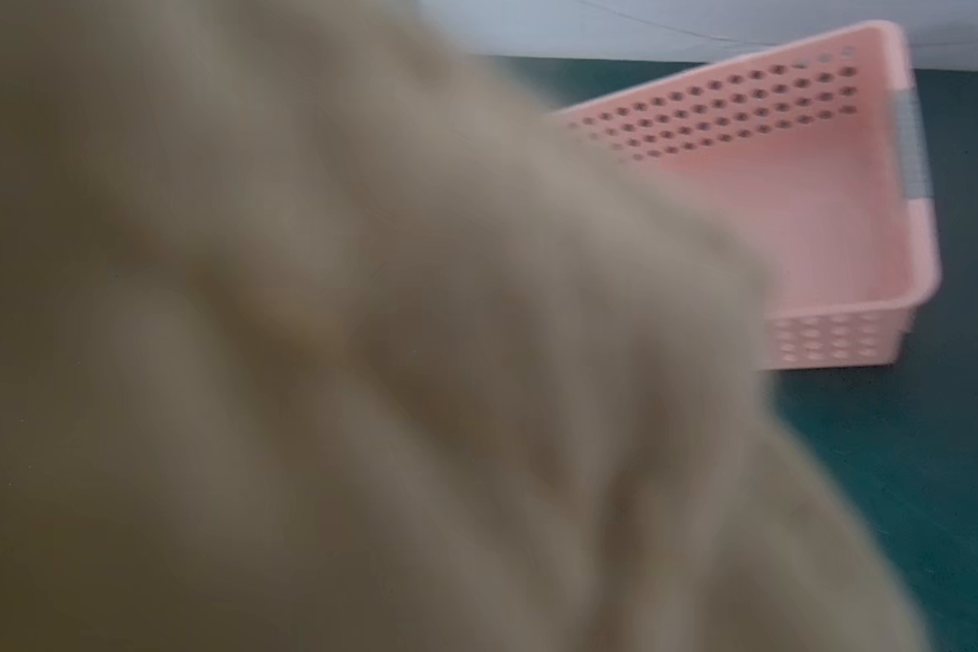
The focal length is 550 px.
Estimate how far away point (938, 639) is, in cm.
29.2
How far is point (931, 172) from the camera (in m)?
0.404
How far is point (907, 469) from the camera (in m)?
0.330
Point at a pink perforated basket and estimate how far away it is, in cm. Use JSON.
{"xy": [805, 173], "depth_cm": 44.7}
